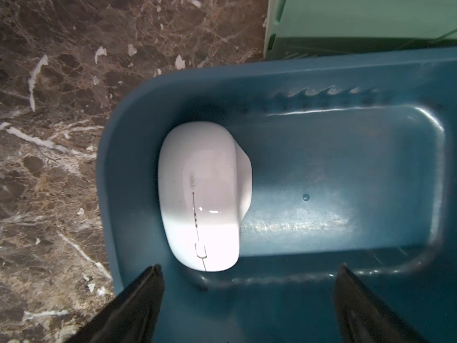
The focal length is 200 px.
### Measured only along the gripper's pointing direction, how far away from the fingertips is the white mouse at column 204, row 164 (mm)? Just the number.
53

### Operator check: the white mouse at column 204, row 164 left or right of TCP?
left

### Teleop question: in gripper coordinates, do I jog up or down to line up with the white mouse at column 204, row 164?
up

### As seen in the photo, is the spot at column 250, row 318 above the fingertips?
no

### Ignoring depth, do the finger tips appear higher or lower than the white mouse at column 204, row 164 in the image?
lower

